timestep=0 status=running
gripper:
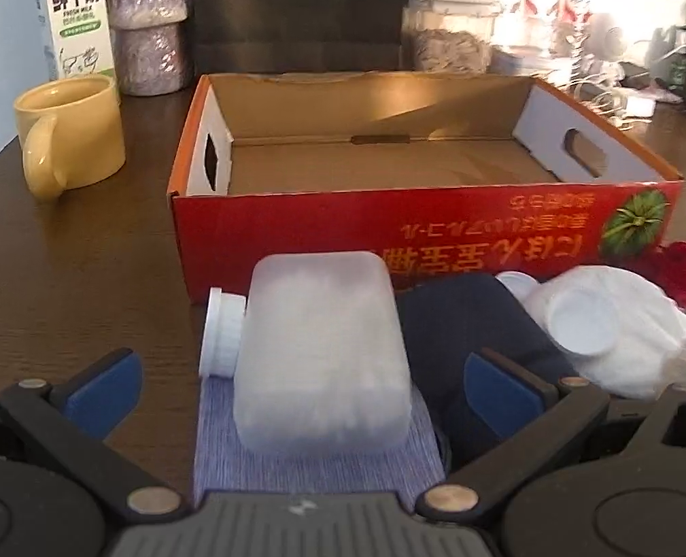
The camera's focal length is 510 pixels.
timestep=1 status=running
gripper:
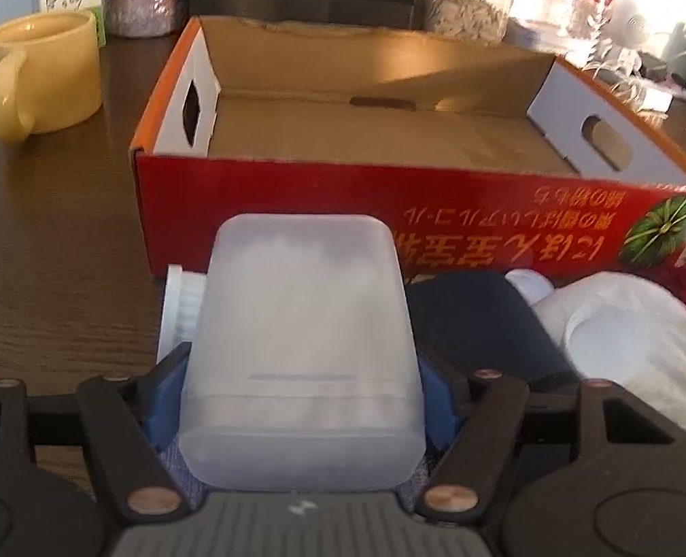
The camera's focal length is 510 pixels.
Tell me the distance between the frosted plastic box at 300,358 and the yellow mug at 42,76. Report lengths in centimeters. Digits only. 31.5
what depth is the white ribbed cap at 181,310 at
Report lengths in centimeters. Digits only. 16.7
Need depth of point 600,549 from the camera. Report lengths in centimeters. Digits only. 5.0
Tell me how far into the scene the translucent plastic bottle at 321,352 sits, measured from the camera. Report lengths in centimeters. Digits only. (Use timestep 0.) 18.6
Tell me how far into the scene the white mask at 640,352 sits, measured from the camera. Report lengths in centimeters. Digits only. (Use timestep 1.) 20.0
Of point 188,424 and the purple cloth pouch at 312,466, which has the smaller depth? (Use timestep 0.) purple cloth pouch at 312,466
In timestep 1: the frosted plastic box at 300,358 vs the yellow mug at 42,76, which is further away yellow mug
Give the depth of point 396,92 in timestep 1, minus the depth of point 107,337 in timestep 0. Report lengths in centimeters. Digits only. 16.2
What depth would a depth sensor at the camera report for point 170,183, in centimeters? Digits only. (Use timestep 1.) 19.8
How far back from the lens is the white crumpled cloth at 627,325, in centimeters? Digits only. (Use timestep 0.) 24.1
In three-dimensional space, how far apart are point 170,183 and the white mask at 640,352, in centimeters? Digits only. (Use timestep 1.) 21.8
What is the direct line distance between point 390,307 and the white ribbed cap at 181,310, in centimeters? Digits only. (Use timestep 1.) 7.5
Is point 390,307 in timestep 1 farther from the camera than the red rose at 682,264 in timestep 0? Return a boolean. False
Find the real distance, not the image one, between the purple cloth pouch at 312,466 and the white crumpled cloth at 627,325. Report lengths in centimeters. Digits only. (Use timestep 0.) 17.8
